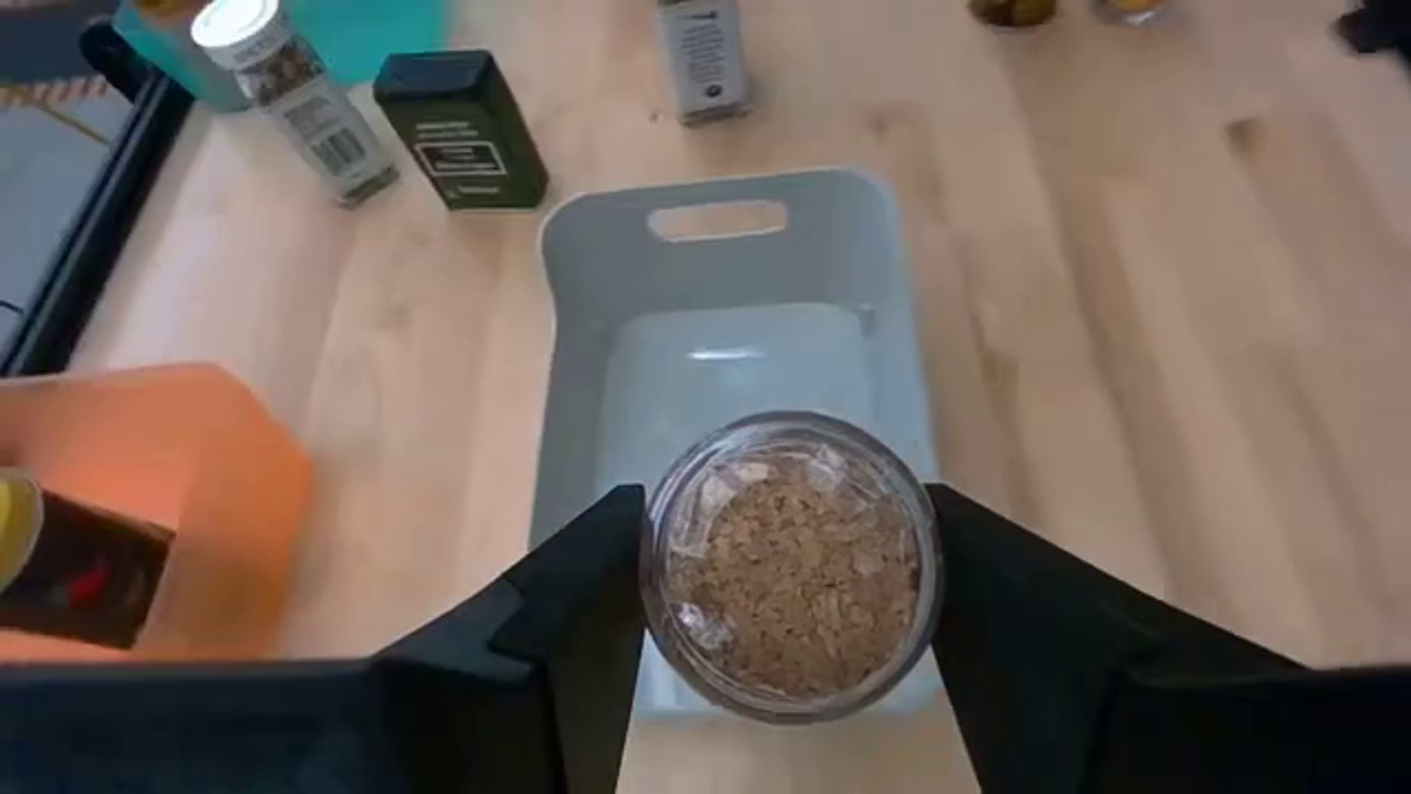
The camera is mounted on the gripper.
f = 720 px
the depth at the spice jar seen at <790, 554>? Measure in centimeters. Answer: 8.2 cm
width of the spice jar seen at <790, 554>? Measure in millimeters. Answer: 35 mm
